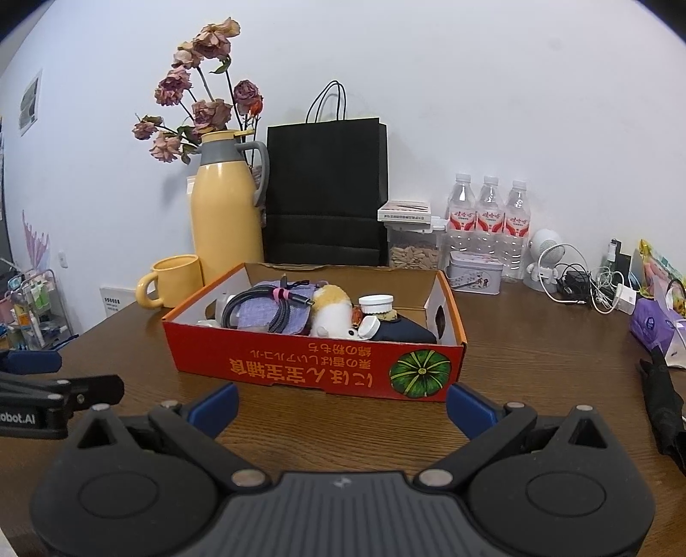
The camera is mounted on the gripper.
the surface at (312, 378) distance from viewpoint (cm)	32
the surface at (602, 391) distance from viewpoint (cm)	29
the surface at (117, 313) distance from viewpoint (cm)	51
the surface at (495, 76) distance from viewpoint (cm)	49
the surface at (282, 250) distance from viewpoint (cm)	68
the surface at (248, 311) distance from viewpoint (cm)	39
